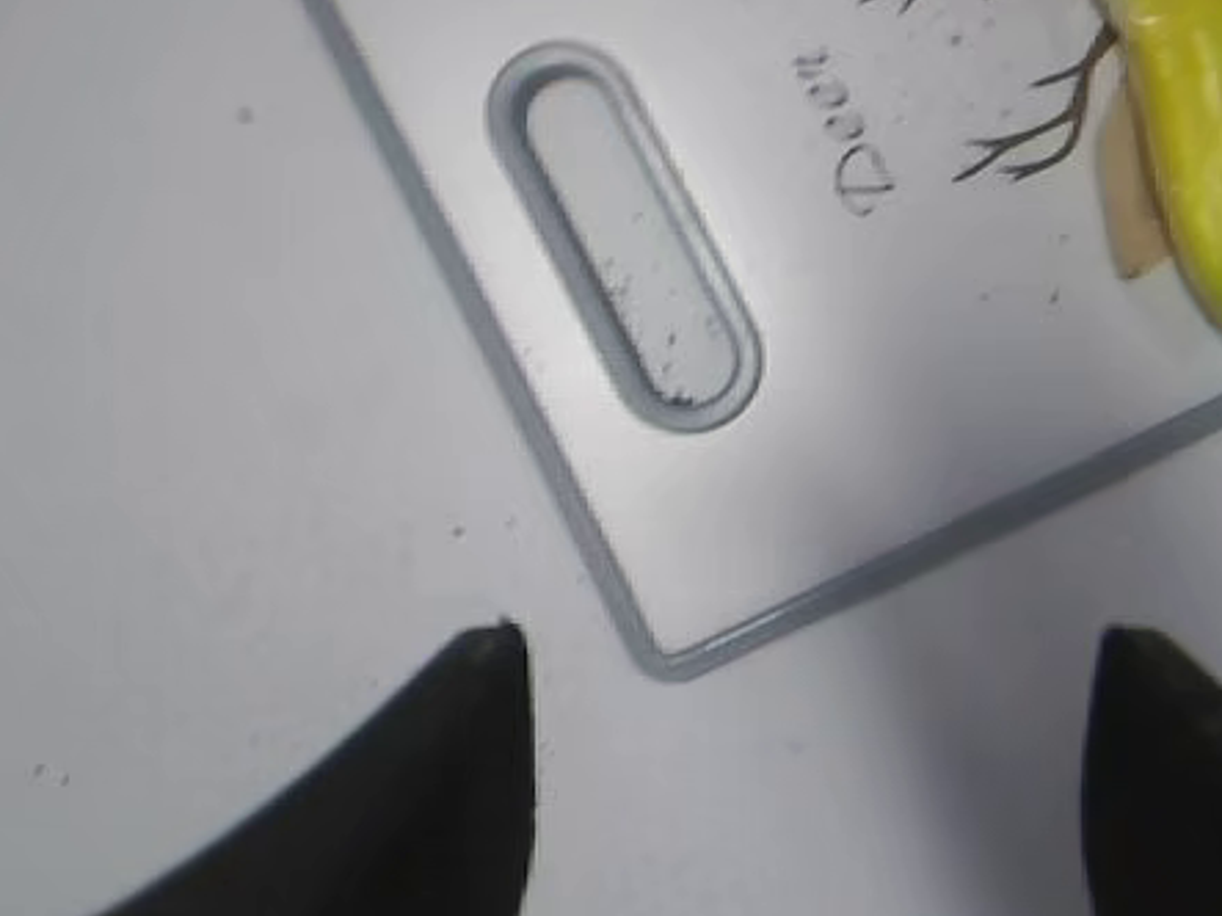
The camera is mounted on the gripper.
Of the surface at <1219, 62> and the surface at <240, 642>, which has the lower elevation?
It's the surface at <240, 642>.
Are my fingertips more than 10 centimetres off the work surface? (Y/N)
Y
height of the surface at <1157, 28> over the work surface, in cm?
Its height is 3.5 centimetres.
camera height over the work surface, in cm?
The camera is at 35.8 centimetres.
